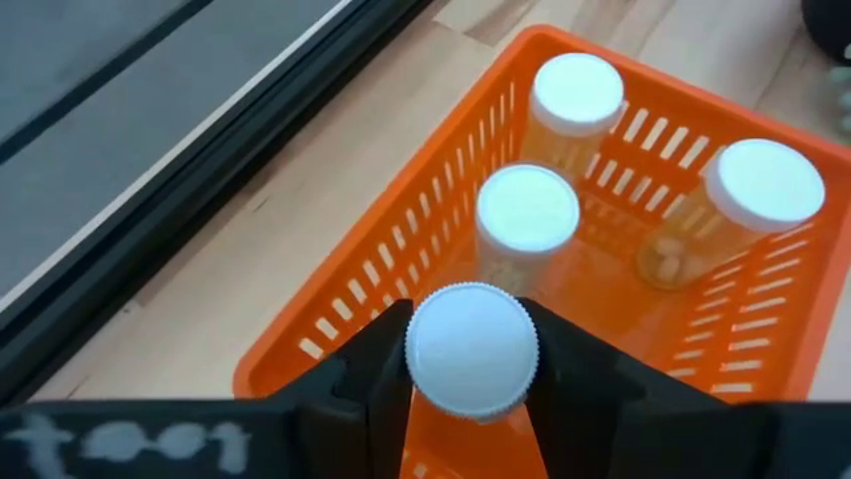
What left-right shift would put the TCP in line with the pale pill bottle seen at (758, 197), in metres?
Should be 0.075 metres right.
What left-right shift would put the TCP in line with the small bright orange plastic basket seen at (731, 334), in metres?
Should be 0.083 metres right.
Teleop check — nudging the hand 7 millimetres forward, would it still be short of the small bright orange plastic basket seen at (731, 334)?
yes
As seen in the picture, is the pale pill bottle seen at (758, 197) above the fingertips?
Yes.
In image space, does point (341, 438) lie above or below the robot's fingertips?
Point (341, 438) appears below the robot's fingertips in the image.
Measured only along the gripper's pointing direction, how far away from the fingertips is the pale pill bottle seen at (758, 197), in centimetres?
1.1 centimetres or so.
